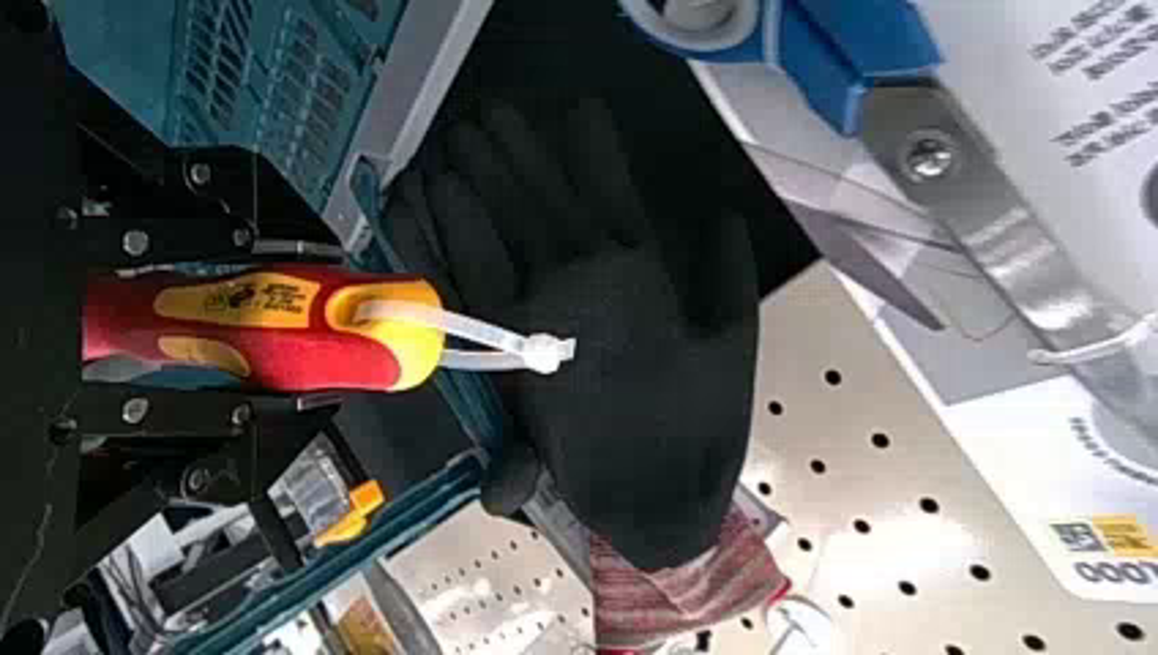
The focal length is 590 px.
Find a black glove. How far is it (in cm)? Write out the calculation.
Location: (517, 219)
Edges: (483, 109), (737, 485)
Size in the image = √((737 - 483)² + (485 - 109)²) = 454 px
True size ≈ 17.9 cm
Depth = focal length · true size / size in the image = 590 · 17.9 / 454 = 23.3 cm
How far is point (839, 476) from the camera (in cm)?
24.1
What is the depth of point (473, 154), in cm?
23.4
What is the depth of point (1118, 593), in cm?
13.1
